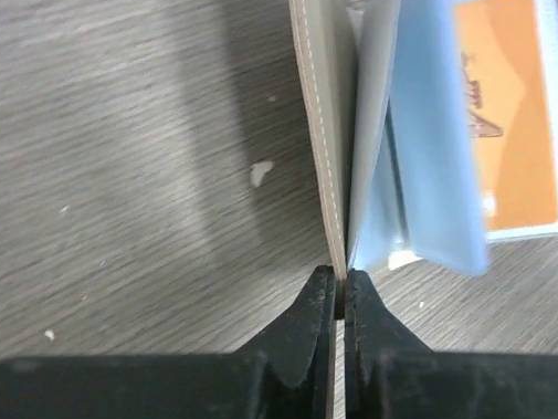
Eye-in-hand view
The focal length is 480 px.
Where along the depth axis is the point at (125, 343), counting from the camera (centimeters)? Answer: Approximately 15.7 centimeters.
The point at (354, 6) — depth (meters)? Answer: The camera is 0.191 meters from the point at (354, 6).
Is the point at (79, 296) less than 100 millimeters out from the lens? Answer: nope
